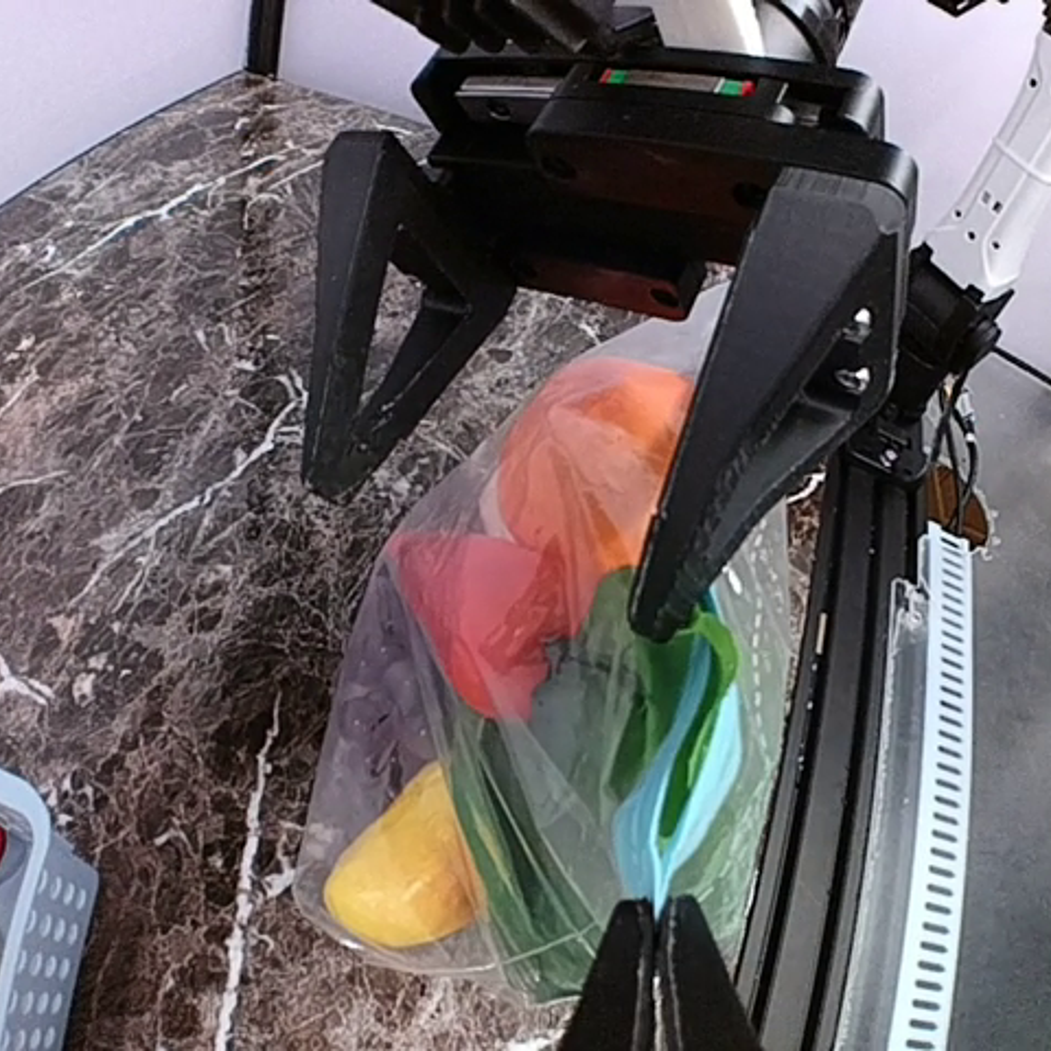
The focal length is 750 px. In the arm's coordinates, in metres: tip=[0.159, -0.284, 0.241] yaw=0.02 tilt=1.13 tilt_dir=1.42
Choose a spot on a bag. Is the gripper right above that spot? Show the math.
Bag: at (535, 765)
Where the gripper would land: (470, 997)
Offset right in the picture ≈ -0.008 m (as if seen from straight overhead; perspective puts the point's pixel right of the landing spot)
Offset up in the picture ≈ 0.044 m
Picture right, in the arm's axes = (cos(yaw), sin(yaw)) = (cos(0.02), sin(0.02)) = (1.000, 0.020)
Picture up, in the arm's axes = (-sin(yaw), cos(yaw)) = (-0.020, 1.000)
Move = offset right × picture right + offset up × picture up = -0.008 × (1.000, 0.020) + 0.044 × (-0.020, 1.000) = (-0.009, 0.044) m
Target = tip + move = (0.159, -0.284) + (-0.009, 0.044) = (0.150, -0.240) m
Length of the move = √((-0.009)² + 0.044²) = 0.045 m
Lined up (within 0.02 m)? 0.045 ≥ 0.02, so no
